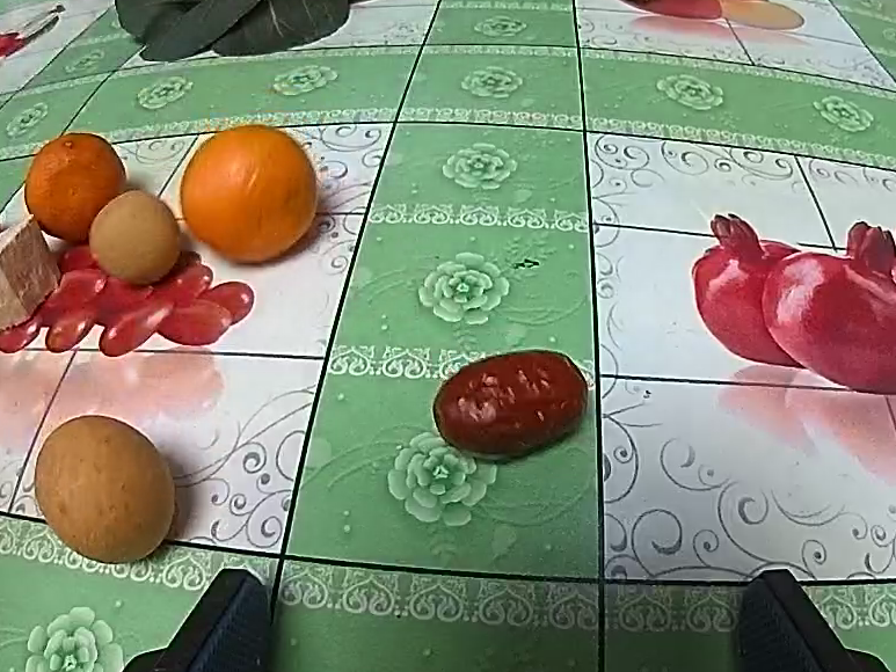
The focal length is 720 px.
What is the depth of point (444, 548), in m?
0.127
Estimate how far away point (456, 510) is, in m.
0.132
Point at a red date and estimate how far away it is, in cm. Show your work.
Position in the image: (503, 403)
Edges: (434, 418), (587, 391)
Size in the image = √((587 − 434)² + (418 − 391)²) = 155 px
Actual size ≈ 2.9 cm
Depth = focal length × actual size ÷ size in the image = 720 × 2.9 ÷ 155 = 13.5 cm
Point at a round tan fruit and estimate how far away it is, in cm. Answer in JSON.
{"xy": [104, 482], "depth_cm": 11.4}
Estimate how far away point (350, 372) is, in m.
0.151
